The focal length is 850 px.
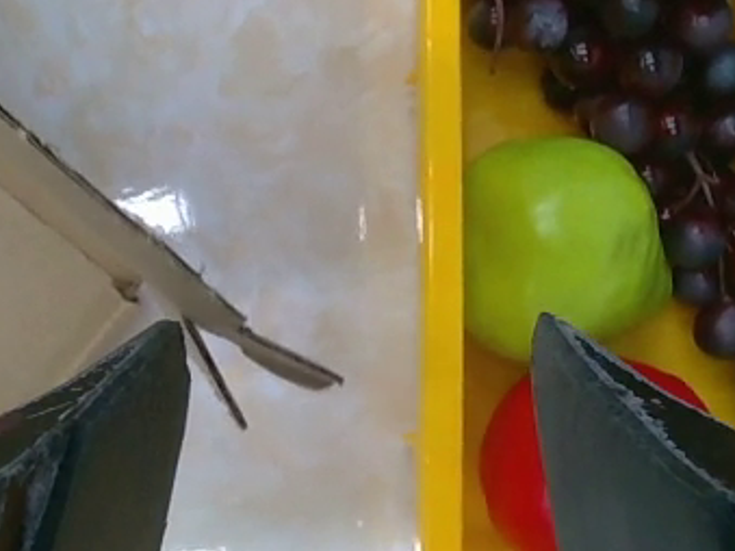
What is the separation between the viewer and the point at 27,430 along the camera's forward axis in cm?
9.8

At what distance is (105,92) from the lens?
295 millimetres

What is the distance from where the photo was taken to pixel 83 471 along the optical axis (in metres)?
0.097

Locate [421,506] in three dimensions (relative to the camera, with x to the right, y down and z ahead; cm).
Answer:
(1.6, 6.6, 24.8)

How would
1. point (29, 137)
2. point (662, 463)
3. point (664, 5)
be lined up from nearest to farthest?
point (662, 463)
point (664, 5)
point (29, 137)

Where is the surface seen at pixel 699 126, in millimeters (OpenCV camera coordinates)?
(111, -50, 279)

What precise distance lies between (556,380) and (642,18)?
170 millimetres

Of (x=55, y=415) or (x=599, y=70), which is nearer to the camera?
(x=55, y=415)

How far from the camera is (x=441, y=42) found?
0.249 metres

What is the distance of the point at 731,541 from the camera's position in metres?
0.072

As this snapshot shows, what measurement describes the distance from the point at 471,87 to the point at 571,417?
0.672ft

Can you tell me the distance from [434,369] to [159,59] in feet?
0.486

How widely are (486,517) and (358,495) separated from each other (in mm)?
45

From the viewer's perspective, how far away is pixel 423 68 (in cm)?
25.3

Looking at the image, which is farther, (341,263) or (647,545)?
(341,263)

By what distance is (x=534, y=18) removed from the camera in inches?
10.45

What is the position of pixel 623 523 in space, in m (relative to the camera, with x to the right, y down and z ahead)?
(0.030, 0.029, 0.101)

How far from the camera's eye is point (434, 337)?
0.246 m

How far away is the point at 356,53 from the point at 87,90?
9.6 centimetres

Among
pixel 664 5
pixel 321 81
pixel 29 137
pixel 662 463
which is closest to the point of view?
pixel 662 463

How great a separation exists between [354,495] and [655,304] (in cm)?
12.3

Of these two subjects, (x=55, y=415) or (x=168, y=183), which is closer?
(x=55, y=415)

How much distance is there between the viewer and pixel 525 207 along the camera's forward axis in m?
0.252
